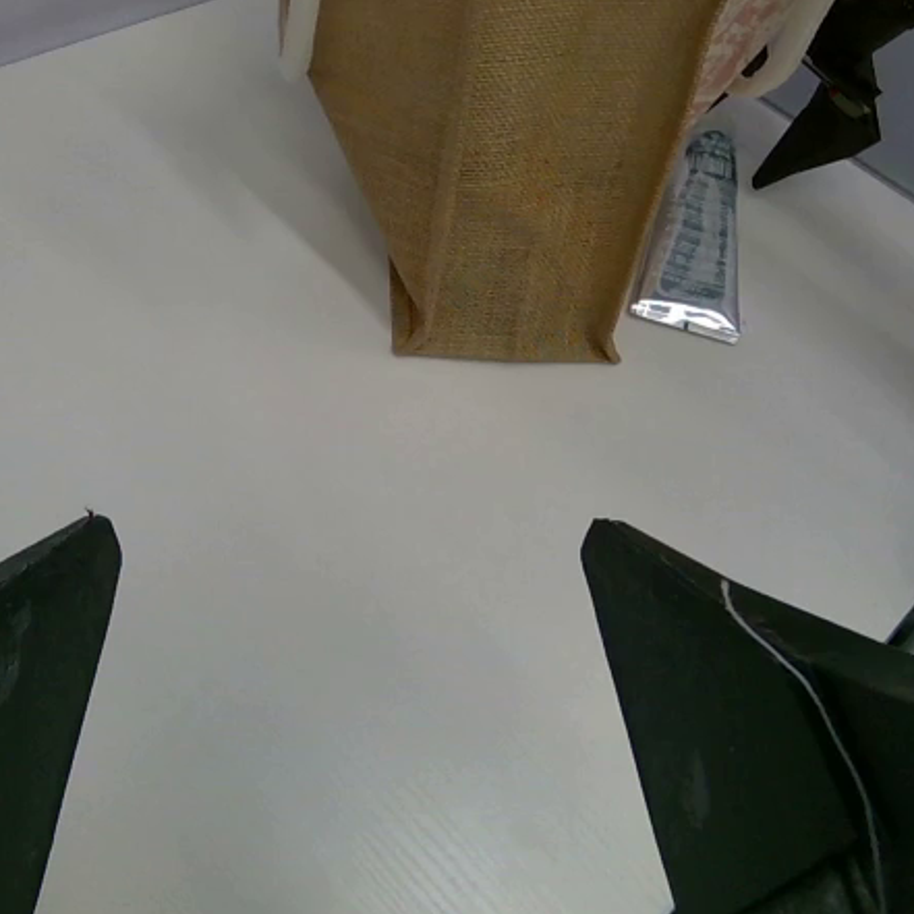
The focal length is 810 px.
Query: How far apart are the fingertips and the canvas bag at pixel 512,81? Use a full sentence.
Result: The separation between the fingertips and the canvas bag at pixel 512,81 measures 31.4 centimeters.
